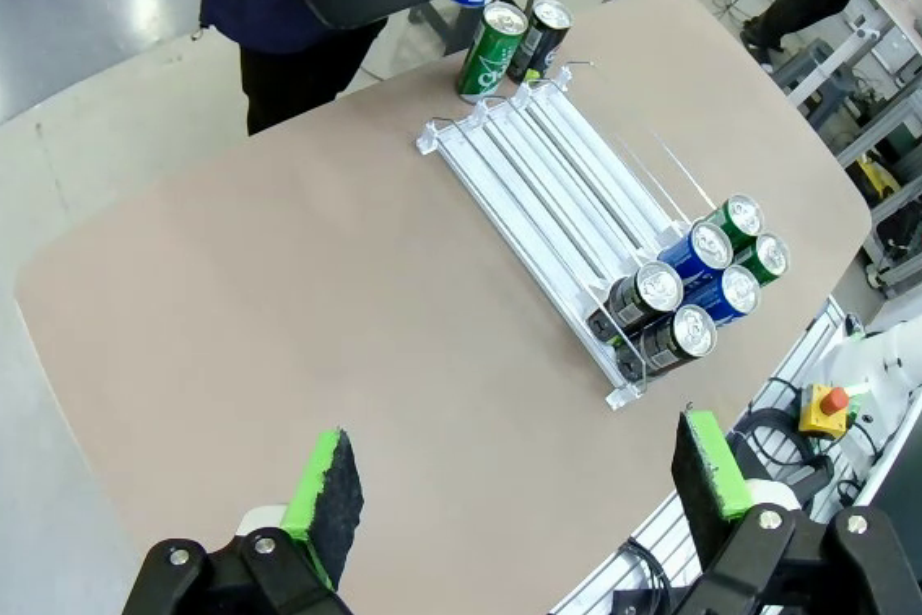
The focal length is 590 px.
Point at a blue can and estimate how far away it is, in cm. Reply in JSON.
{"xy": [701, 254], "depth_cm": 55.4}
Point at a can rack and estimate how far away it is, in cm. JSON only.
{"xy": [574, 213], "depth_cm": 69.6}
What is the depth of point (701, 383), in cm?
66.5
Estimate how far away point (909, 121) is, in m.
2.149
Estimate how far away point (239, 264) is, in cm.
56.2
